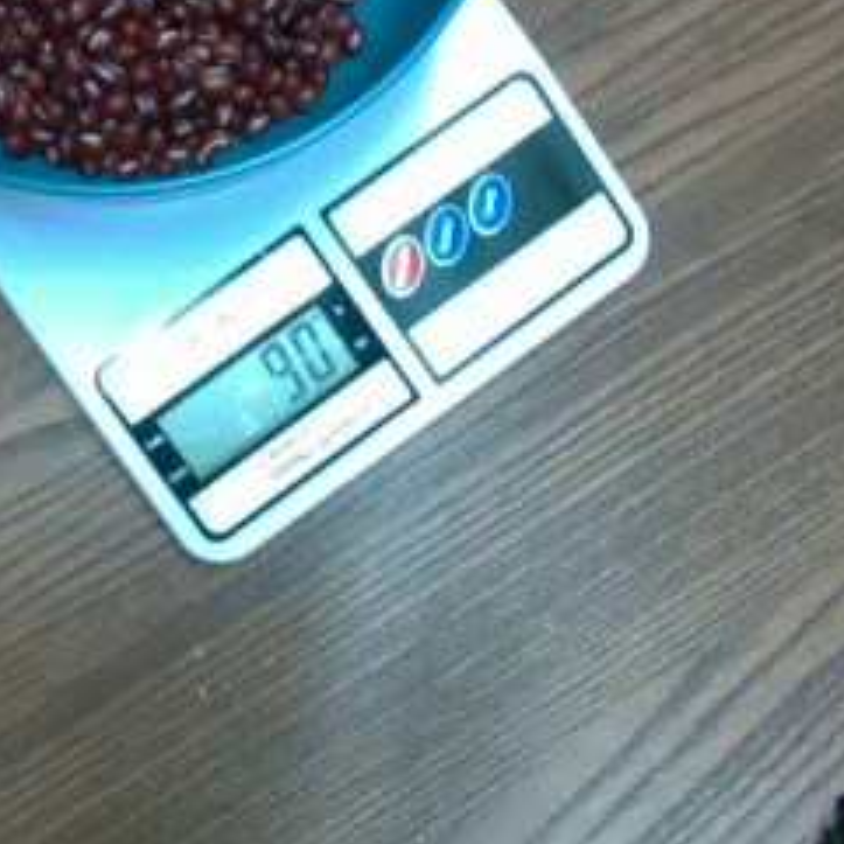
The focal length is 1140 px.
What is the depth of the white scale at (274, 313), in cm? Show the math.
True size: about 15.1 cm
Edge pixels: (62, 373), (528, 43)
Size in the image = sqrt((528 - 62)^2 + (373 - 43)^2) = 571 px
Distance = focal length * true size / size in the image = 1140 * 15.1 / 571 = 30.1 cm
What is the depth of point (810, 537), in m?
0.32
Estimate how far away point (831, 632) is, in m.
0.32
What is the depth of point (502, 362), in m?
0.31
